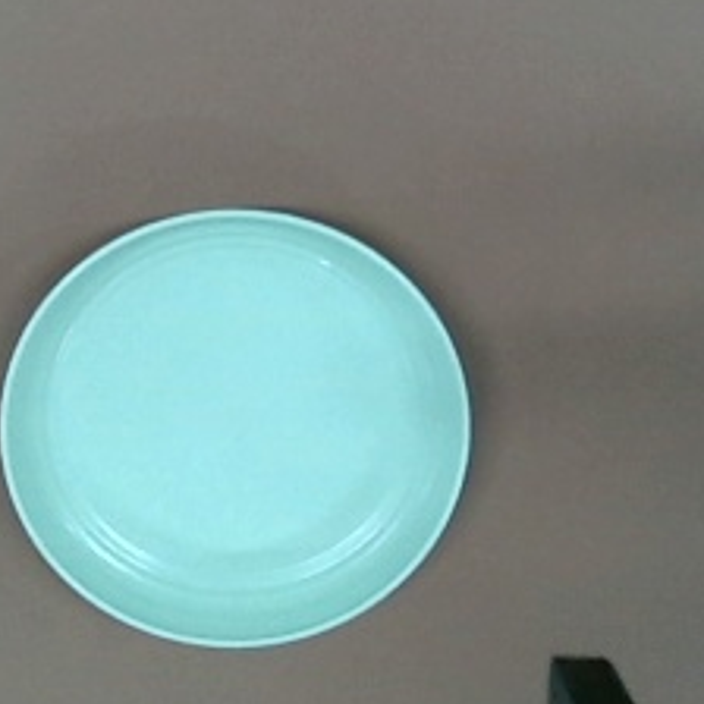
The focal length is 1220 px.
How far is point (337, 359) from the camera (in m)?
0.527
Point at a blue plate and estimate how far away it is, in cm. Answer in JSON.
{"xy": [234, 400], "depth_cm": 53.1}
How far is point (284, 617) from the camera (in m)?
0.542
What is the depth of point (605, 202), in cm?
51.6
